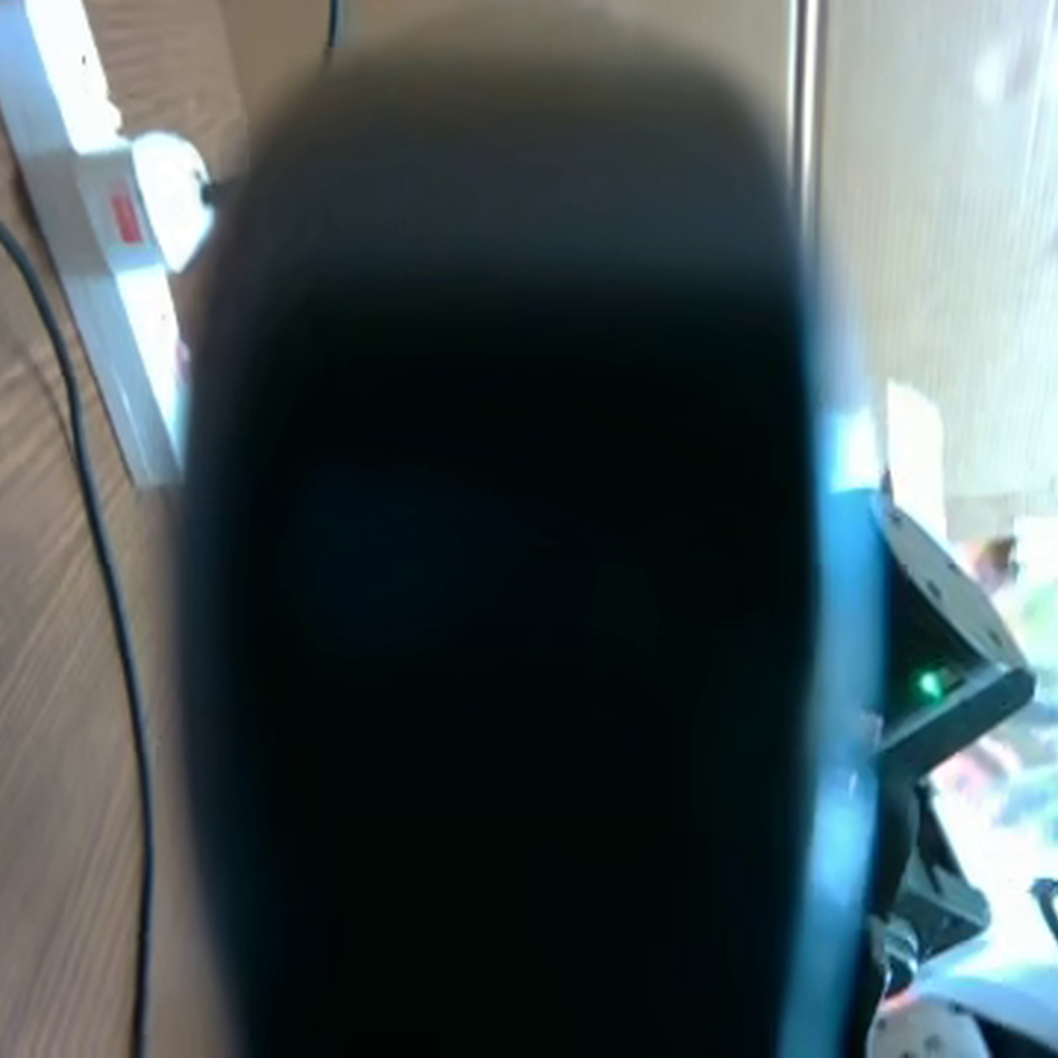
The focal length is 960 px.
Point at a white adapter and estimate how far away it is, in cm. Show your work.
Location: (116, 189)
Endpoints: (50, 249), (205, 193)
Size in pixels = √((205 − 50)² + (249 − 193)²) = 165 px
Real size ≈ 6.5 cm
Depth = focal length × real size / size in pixels = 960 × 6.5 / 165 = 37.8 cm
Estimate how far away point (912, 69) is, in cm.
76.1
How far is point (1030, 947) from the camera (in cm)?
33.8
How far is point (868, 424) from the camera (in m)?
0.926
